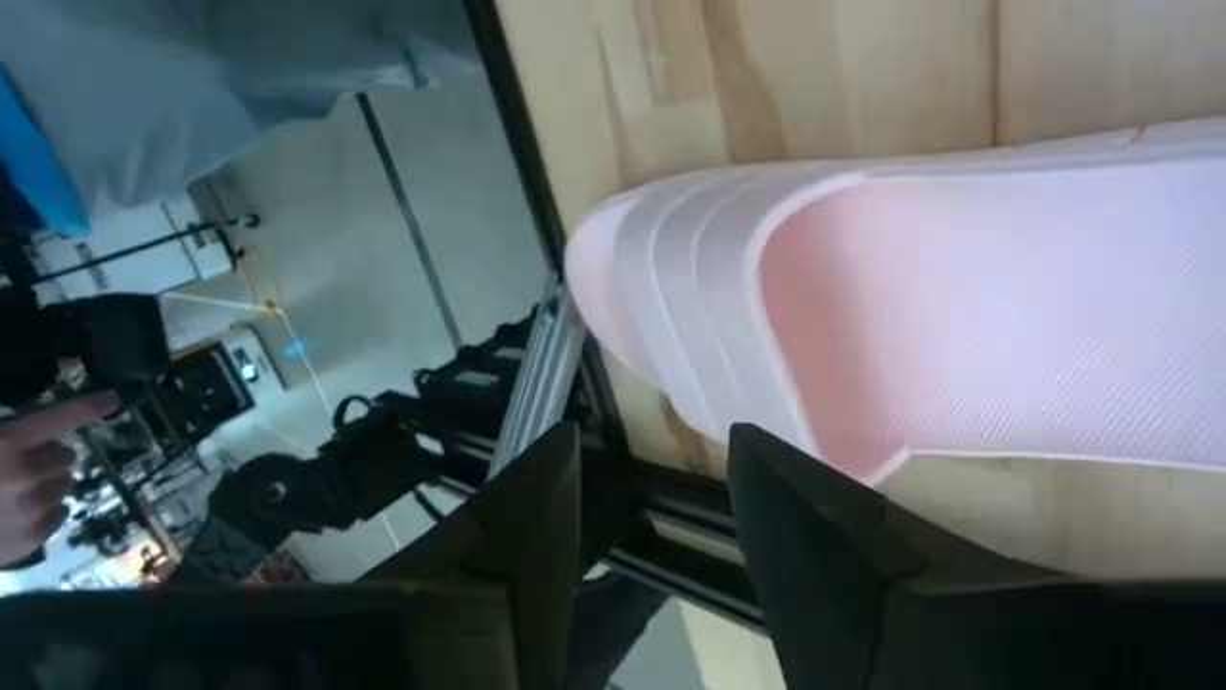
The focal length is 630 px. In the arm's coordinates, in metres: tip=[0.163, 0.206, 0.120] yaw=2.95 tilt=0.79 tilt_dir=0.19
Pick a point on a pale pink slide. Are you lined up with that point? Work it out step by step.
Pale pink slide: at (960, 303)
Going straight down, the gripper lands at: (937, 220)
Error right in the image ≈ 0.014 m
Error up in the image ≈ -0.024 m
Image right, in the arm's axes = (cos(yaw), sin(yaw)) = (cos(2.95), sin(2.95)) = (-0.982, 0.190)
Image up, in the arm's axes = (-sin(yaw), cos(yaw)) = (-0.190, -0.982)
Move = error right × image right + error up × image up = 0.014 × (-0.982, 0.190) + (-0.024) × (-0.190, -0.982) = (-0.009, 0.026) m
Target = tip + move = (0.163, 0.206) + (-0.009, 0.026) = (0.154, 0.232) m
Length of the move = √((-0.009)² + 0.026²) = 0.028 m
Lined up (within 0.02 m)? 0.028 ≥ 0.02, so no
